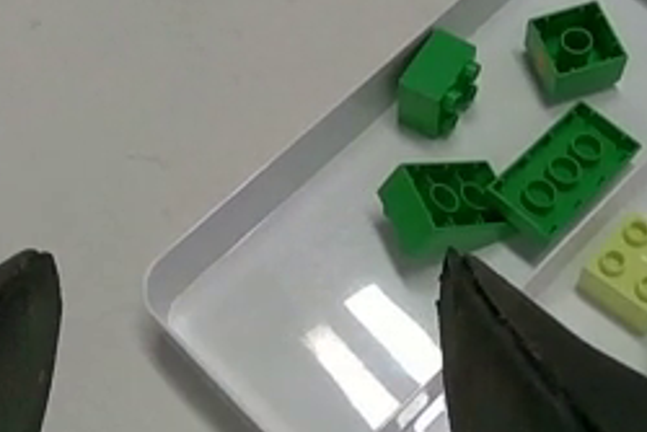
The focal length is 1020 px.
**If the image were flipped top to bottom before planning, on which side, right or left, would the pale yellow-green lego @ [637, 272] appear?
A: left B: right**
B

**Where should a robot be, right or left of the pale yellow-green lego @ [637, 272], to pull it away from the side edge of the picture it's nearest?
A: right B: left**
B

**Suppose the image were accidentally flipped left-to-right. On which side of centre would the dark green lego @ [575, 47] then be, left or right?
A: right B: left**
B

